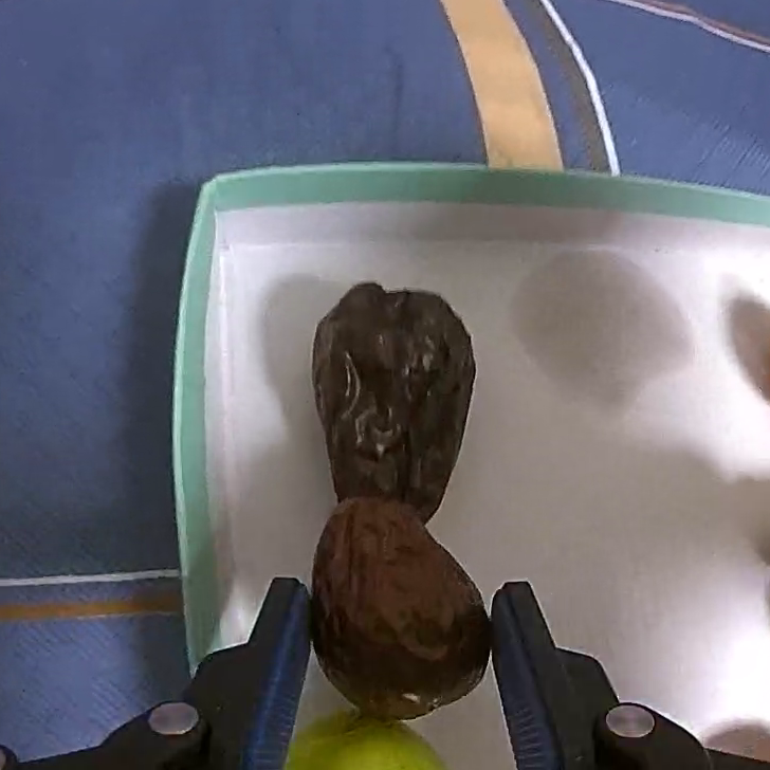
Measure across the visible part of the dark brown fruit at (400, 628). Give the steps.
True size ≈ 4.1 cm
Endpoints: (400, 503), (400, 718)
Size in pixels = 718 − 503 = 215 px
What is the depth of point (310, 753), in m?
0.115
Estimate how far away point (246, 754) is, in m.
0.070
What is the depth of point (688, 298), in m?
0.191
